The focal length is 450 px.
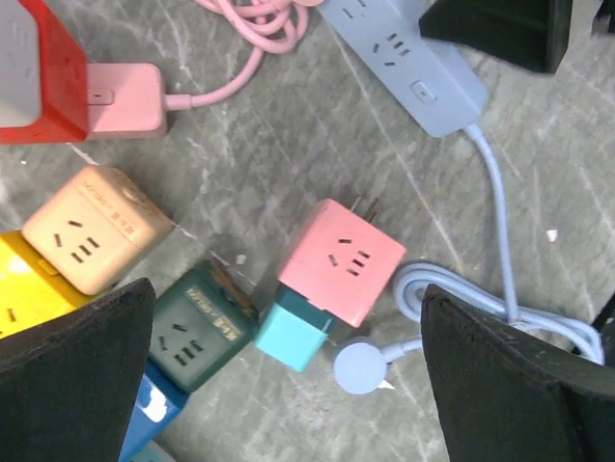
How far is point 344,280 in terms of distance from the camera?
272 millimetres

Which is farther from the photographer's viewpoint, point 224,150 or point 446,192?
point 446,192

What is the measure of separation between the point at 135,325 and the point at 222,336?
138 mm

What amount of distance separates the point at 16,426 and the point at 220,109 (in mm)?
273

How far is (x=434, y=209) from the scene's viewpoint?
0.34 m

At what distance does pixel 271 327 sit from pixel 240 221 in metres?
0.08

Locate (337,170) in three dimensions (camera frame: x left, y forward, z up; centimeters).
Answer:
(-2.2, 33.2, 4.4)

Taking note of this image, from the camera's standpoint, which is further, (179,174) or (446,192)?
(446,192)

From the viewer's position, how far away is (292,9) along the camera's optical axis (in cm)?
30.7

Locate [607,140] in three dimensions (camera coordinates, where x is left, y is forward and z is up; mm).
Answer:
(-241, 359, 73)

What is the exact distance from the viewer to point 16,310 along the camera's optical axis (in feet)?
0.80

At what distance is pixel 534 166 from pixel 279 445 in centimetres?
29.0

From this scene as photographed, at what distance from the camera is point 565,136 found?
355mm

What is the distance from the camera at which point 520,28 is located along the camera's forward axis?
0.702 ft

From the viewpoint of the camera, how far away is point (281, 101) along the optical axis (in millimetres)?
326

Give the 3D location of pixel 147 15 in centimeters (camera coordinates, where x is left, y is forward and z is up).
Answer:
(11.2, 31.3, 15.1)

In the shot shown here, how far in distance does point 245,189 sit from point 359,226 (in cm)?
9.5

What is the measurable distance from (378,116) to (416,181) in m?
0.06

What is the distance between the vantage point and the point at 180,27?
0.32 m

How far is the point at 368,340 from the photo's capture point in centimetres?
30.7
